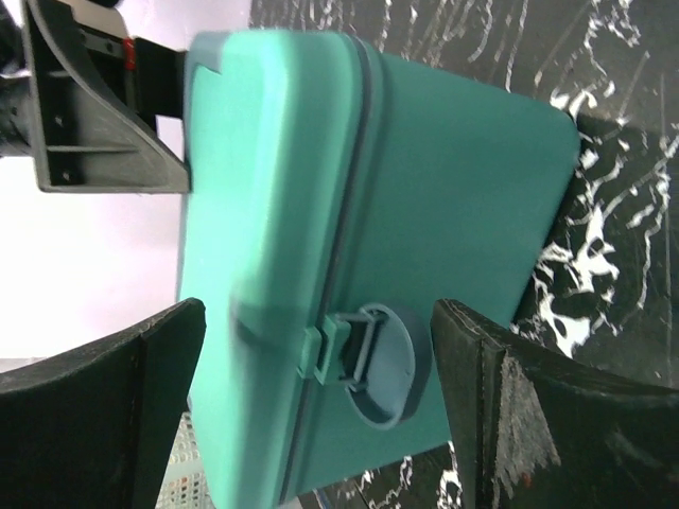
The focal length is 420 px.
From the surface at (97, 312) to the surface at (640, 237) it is 81 cm.
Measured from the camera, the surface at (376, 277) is 16 cm away.
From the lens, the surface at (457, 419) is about 12 cm away.
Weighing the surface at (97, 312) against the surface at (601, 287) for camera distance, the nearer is the surface at (601, 287).
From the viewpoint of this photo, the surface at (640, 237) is 17 cm away.
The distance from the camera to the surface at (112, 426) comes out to 9 cm.
